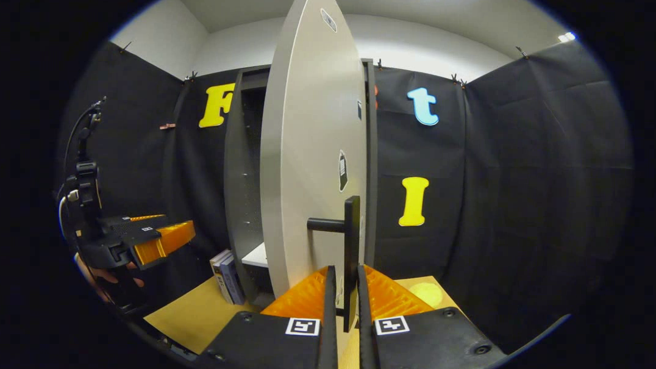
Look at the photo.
the depth at the door handle at 349,240?
The camera is 13 cm from the door handle at 349,240.

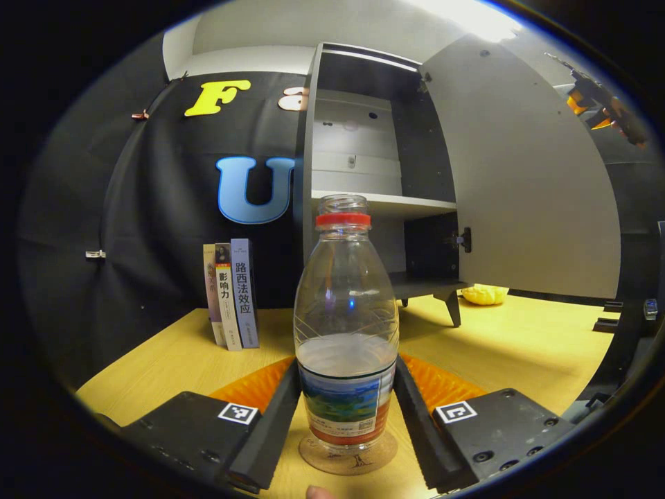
the depth at the counter at 181,360?
The camera is 31 cm from the counter at 181,360.

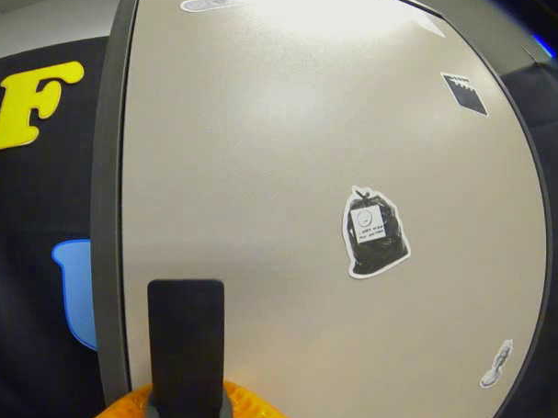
the depth at the cabinet door at 331,189?
The camera is 15 cm from the cabinet door at 331,189.

